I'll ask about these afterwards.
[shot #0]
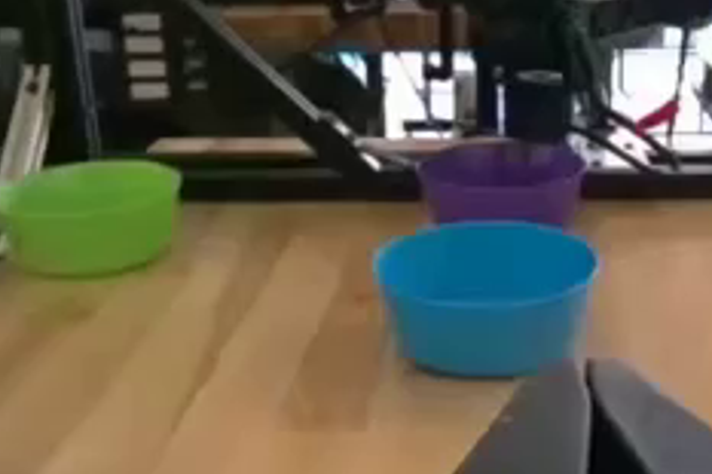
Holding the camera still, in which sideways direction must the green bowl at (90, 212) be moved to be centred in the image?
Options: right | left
right
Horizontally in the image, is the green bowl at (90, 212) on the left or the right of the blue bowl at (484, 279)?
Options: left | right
left
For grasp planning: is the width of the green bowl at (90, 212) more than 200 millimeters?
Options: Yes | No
No
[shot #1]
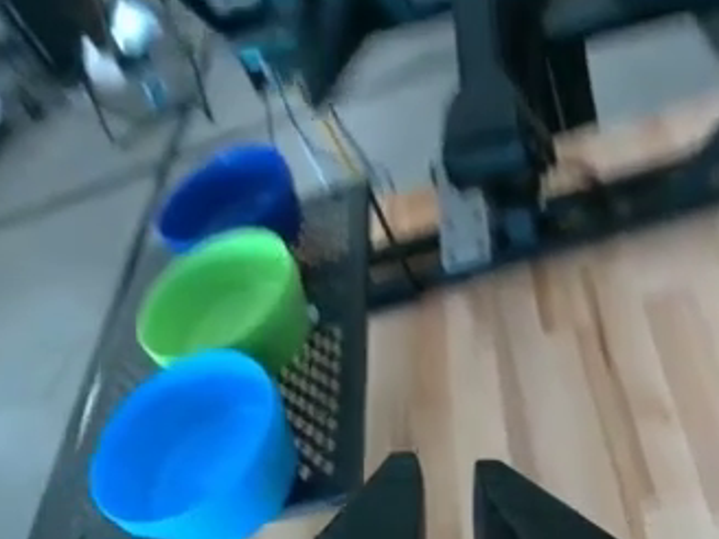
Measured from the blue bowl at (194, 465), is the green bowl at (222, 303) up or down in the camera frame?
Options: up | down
up
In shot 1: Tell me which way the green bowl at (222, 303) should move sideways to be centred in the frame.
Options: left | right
right
